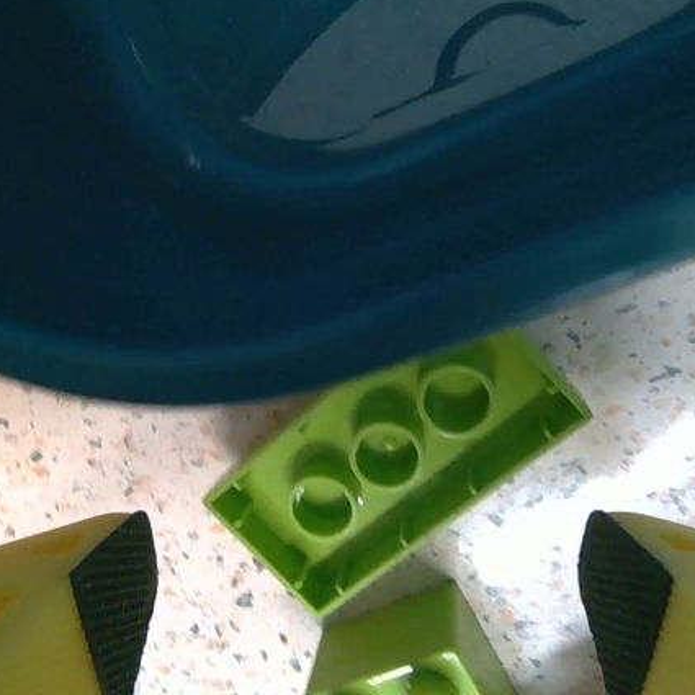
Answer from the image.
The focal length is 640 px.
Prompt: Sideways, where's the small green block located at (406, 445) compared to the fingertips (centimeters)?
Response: 0.7 cm to the right.

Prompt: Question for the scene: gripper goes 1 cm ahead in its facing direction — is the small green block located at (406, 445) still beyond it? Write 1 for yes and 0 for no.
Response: 1

